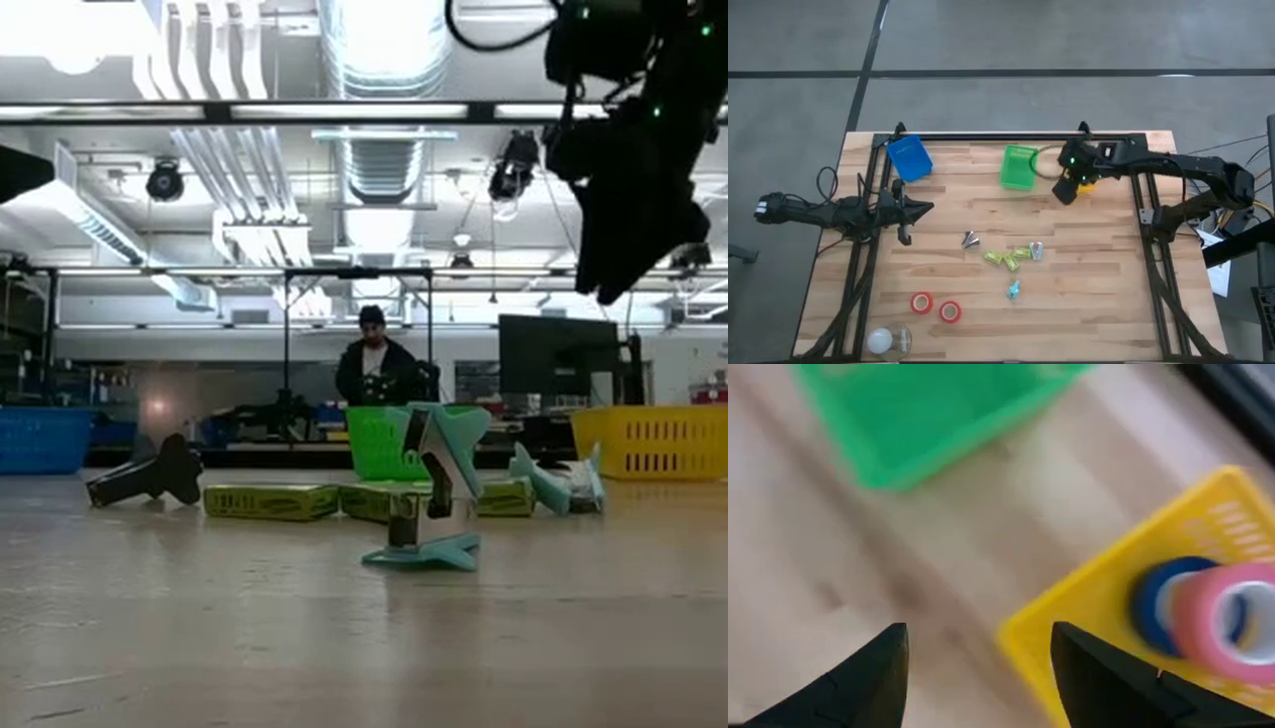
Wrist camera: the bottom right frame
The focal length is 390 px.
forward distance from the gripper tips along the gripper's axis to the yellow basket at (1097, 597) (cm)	13
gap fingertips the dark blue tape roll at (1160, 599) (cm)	16
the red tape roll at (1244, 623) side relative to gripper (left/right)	right
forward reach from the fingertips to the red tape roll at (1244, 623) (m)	0.10
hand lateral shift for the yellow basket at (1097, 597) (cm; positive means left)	-8
